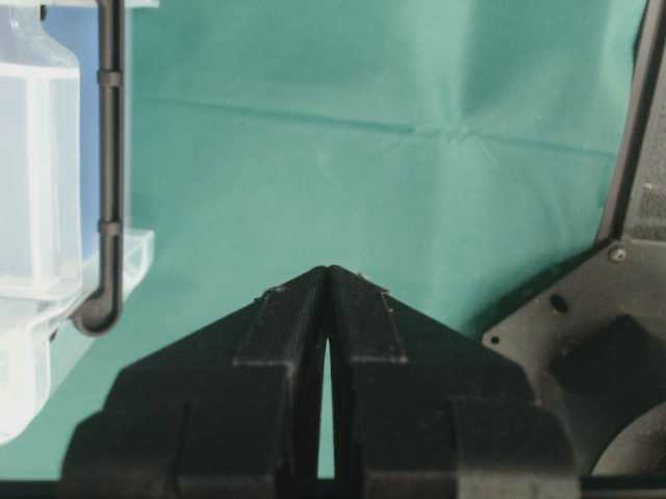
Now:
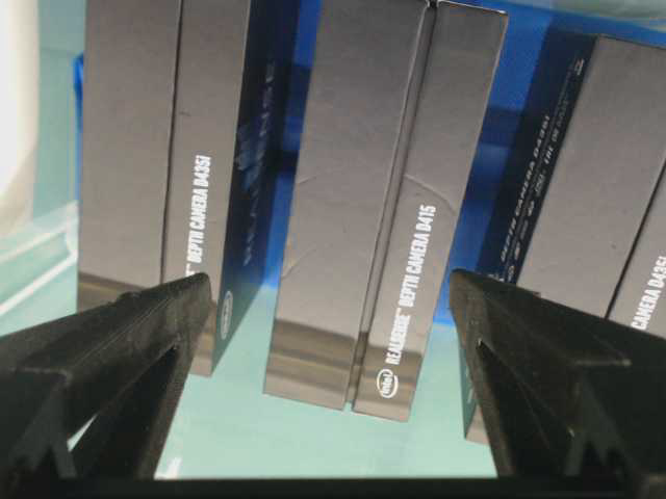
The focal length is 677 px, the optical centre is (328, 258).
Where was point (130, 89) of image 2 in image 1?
out of view
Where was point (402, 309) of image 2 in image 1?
out of view
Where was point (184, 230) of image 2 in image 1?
out of view
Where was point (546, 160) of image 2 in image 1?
out of view
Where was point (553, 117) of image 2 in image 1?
out of view
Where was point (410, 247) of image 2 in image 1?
out of view
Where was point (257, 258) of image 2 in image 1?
out of view
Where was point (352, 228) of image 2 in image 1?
out of view
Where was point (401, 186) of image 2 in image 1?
out of view
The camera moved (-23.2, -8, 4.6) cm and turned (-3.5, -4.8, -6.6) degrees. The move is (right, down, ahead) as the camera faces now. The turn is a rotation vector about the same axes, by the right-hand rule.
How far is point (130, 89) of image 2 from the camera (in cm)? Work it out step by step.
Same point in image 1: out of view, so can't triangulate
Depth by eye ≈ 21.6 cm
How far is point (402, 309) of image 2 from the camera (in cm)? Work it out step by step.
Same point in image 1: out of view, so can't triangulate
Depth by eye ≈ 23.0 cm
